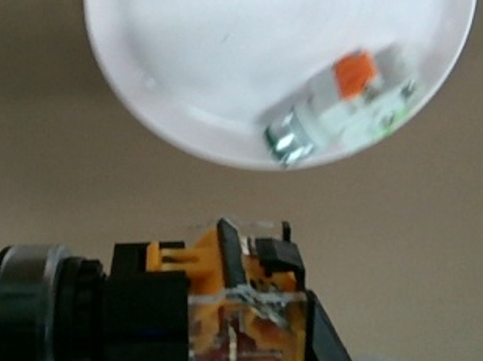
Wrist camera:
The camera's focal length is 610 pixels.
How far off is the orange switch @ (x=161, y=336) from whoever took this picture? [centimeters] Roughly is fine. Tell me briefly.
From the lens, the orange switch @ (x=161, y=336) is about 12 cm away.
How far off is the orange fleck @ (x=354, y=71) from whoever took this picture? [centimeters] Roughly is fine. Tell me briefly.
From the lens, the orange fleck @ (x=354, y=71) is about 30 cm away.
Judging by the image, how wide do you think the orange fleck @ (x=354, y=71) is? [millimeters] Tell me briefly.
Width-wise, the orange fleck @ (x=354, y=71) comes in at 20 mm.
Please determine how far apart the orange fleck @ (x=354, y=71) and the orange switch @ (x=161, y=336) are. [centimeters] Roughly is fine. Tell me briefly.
Between the orange fleck @ (x=354, y=71) and the orange switch @ (x=161, y=336), the distance is 21 cm.
